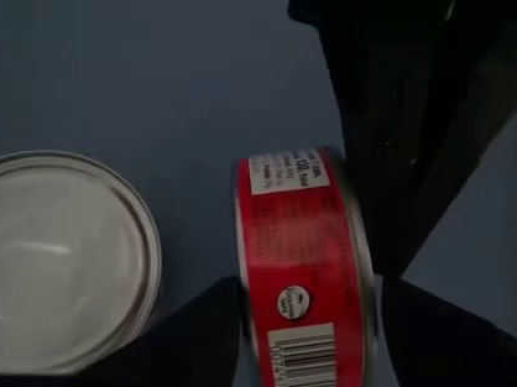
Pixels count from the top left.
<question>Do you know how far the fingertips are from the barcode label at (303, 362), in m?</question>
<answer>0.018</answer>
